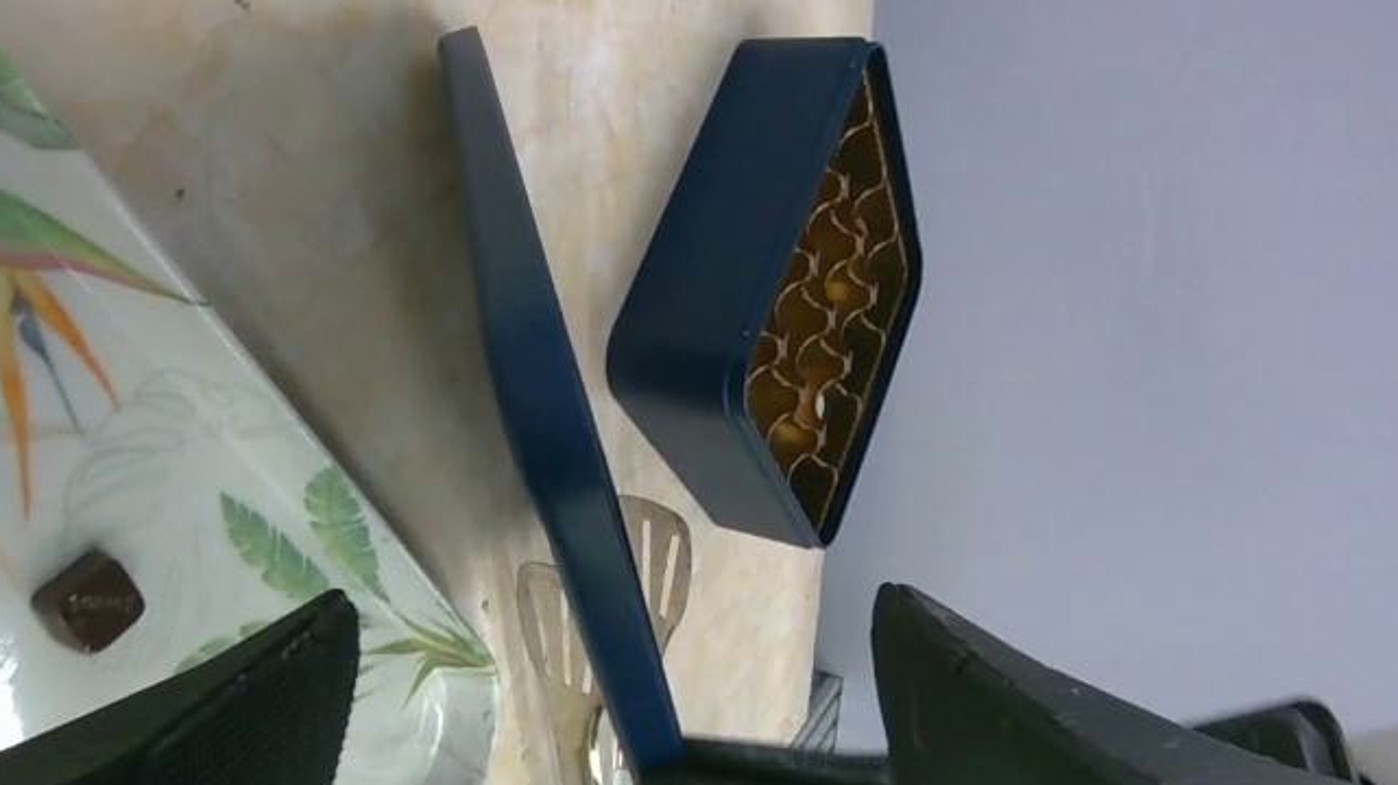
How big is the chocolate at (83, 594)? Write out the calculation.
Physical size ≈ 1.9 cm
Endpoints: (63, 569), (117, 638)
Apparent size = √((117 - 63)² + (638 - 569)²) = 88 px
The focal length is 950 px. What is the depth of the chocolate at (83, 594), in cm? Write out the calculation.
Distance = focal length × physical size / apparent size = 950 × 1.9 / 88 = 20.5 cm
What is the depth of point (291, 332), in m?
0.244
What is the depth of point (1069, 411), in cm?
62.9
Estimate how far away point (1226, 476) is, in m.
0.593
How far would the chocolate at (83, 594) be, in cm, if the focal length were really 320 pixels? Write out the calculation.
Distance = focal length × physical size / apparent size = 320 × 1.9 / 88 = 6.9 cm
